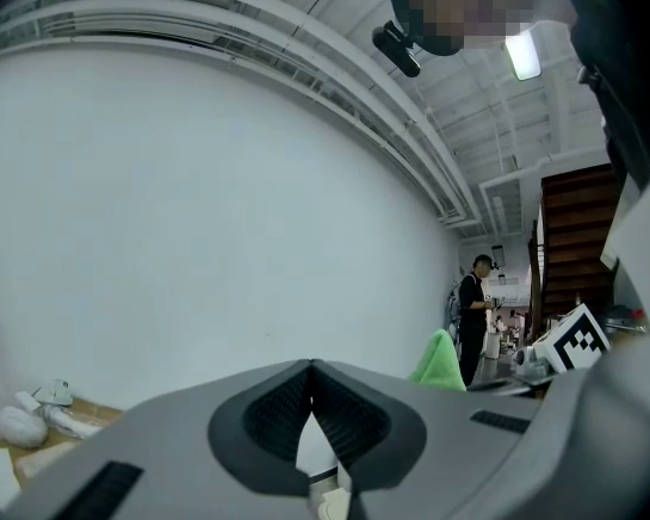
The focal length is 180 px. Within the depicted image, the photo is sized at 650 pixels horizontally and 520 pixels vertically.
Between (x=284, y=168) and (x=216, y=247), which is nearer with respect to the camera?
(x=216, y=247)

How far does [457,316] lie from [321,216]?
6.615ft

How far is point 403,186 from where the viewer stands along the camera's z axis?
68.97 inches

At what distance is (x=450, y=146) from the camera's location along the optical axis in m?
1.57

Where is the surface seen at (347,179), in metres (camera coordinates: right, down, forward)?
(0.163, -0.561, 1.208)

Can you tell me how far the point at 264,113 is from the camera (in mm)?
891

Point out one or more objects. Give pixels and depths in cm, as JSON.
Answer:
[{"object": "cloth", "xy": [438, 361], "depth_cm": 17.6}]

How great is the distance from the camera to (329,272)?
96.9 cm

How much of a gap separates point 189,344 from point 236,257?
395 millimetres

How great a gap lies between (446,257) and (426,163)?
52.79 inches

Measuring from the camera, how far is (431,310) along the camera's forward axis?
1700 millimetres

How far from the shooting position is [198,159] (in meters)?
0.64

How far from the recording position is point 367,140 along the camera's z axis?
58.28 inches

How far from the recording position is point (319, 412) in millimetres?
89

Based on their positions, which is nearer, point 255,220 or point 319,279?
point 255,220

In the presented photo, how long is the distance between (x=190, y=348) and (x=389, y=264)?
1.31m

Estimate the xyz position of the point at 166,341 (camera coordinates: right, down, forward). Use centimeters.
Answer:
(-57.1, 29.1, 46.6)

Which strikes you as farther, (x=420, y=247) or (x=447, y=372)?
(x=420, y=247)
